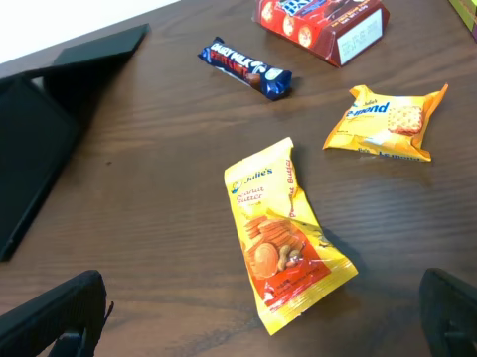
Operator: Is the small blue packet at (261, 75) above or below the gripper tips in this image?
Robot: above
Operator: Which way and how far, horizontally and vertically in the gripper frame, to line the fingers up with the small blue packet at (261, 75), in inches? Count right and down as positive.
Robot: 0.1, -1.2
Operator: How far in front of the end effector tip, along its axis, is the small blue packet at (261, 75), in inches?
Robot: 10.0
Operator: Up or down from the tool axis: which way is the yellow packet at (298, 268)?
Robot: down
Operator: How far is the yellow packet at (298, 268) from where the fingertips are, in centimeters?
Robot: 10.3
